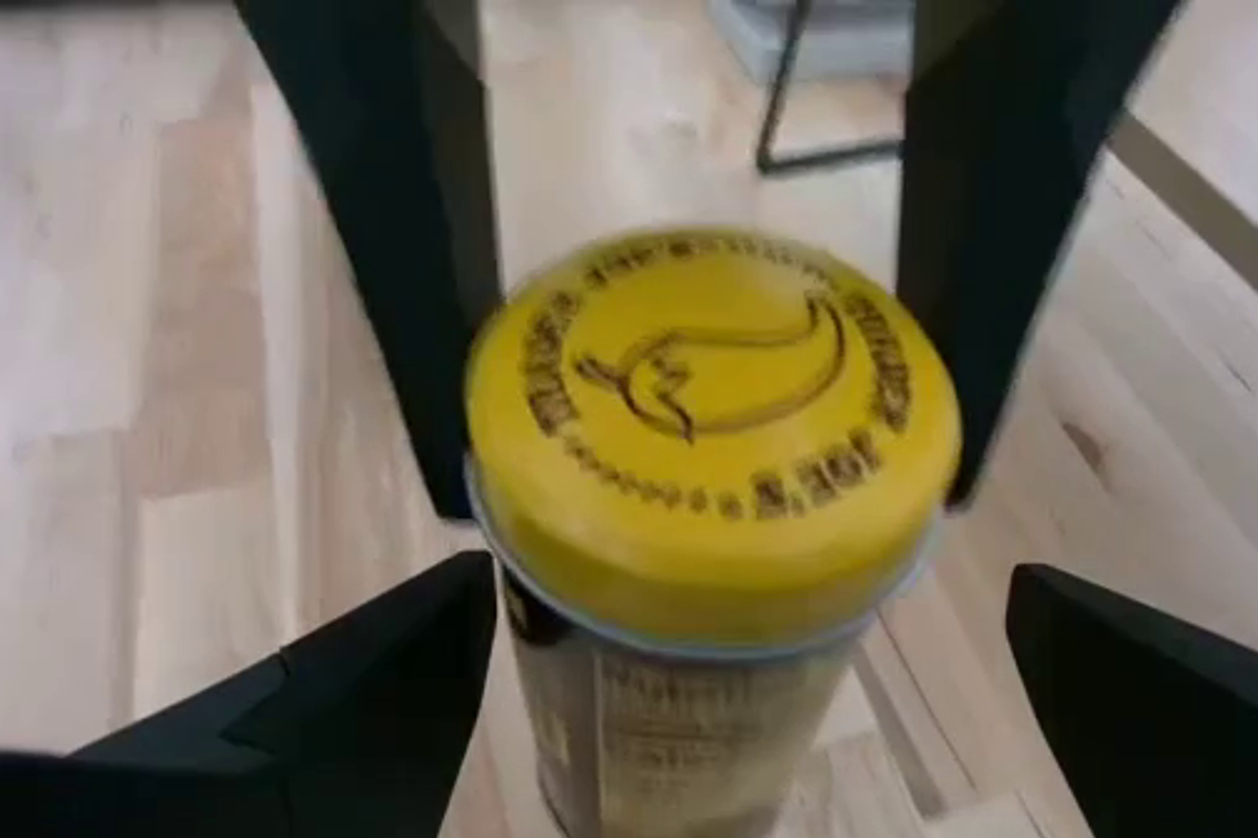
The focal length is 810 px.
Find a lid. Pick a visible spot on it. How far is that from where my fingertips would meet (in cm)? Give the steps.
Where the fingertips would meet: pixel (759, 593), depth ~ 10.9 cm
Lid: pixel (712, 410), depth ~ 7.3 cm
Forward = object depth - fingertip depth = 7.3 - 10.9 = -3.6 cm
Right of the fingertips ~ -0.8 cm
Down from the fingertips ~ -2.3 cm
Straight-line distance = sqrt(forward**2 + right**2 + down**2) = sqrt((-3.6)**2 + (-0.8)**2 + (-2.3)**2) = 4.3 cm
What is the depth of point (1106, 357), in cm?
36.9
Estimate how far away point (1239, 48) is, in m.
0.237
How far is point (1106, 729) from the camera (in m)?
0.086
